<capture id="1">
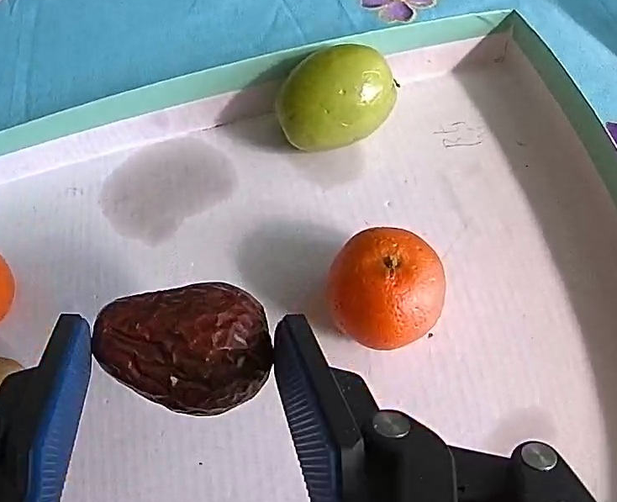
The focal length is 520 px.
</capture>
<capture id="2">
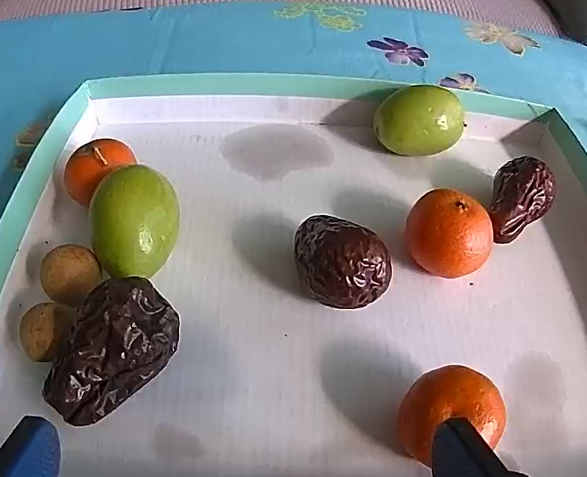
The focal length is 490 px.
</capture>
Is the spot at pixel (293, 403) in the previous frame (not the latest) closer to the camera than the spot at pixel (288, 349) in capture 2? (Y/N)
Y
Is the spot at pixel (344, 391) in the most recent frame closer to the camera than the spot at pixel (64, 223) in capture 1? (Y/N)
Y
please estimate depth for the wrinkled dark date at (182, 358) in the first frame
around 4.5 in
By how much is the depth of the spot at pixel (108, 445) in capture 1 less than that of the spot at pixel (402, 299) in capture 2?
1.5 in
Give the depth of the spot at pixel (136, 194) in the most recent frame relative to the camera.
around 7.2 in
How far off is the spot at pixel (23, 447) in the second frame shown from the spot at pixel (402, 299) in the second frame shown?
around 6.2 in
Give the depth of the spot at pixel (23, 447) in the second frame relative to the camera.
around 3.3 in
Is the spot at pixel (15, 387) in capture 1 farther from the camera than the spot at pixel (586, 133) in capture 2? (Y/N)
N
